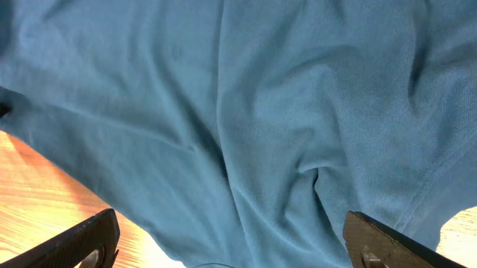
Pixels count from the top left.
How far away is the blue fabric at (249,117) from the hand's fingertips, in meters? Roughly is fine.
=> 0.19 m
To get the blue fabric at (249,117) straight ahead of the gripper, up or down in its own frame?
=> down
